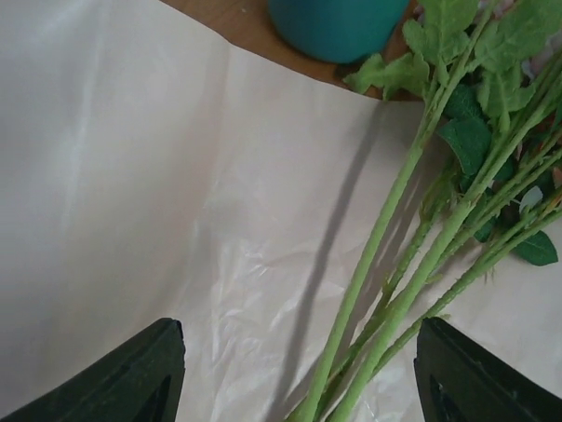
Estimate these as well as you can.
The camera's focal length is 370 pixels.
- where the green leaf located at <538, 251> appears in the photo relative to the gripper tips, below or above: Above
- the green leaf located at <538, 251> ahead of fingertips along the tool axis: 140 mm
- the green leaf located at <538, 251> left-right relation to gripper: Right
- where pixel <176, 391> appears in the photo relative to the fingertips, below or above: Below
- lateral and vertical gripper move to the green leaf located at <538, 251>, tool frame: Right 162 mm and down 57 mm
